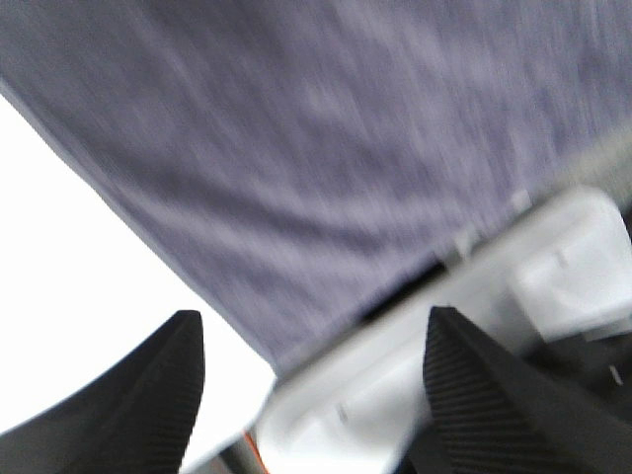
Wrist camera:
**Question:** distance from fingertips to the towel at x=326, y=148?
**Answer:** 16.8cm in a straight line.

